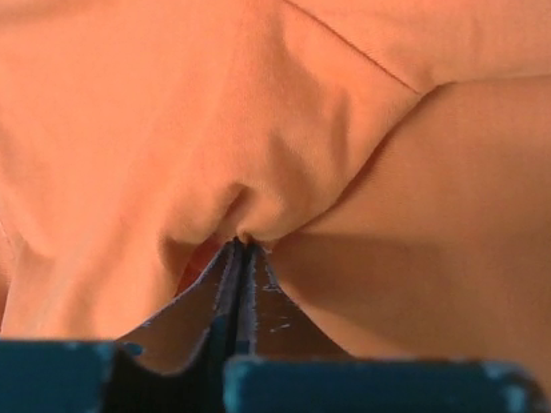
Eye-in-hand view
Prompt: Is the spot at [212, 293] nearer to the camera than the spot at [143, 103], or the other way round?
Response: spot at [212, 293]

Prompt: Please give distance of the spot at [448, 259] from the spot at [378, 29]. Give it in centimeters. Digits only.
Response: 5.6

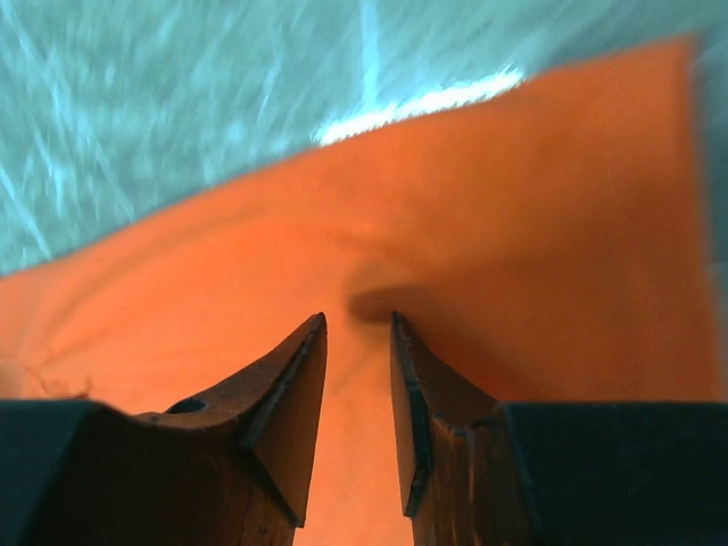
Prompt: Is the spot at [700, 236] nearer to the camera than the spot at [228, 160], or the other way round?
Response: spot at [700, 236]

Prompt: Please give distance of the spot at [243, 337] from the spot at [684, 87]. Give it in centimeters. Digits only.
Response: 17.1

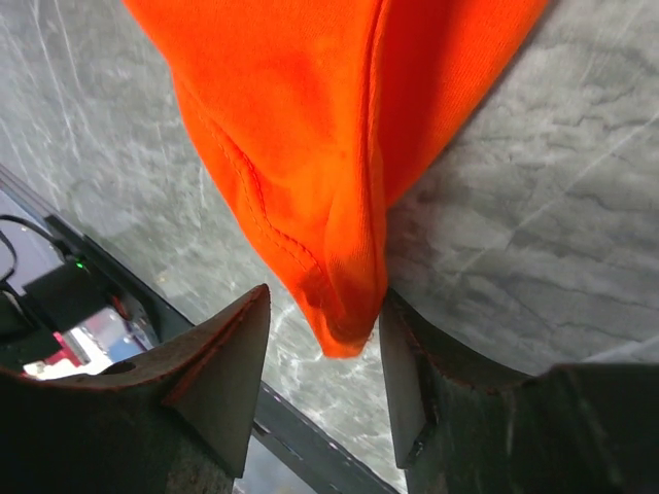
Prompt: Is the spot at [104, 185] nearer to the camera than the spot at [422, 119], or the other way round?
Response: spot at [422, 119]

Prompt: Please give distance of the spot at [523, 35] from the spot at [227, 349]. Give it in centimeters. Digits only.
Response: 9.0

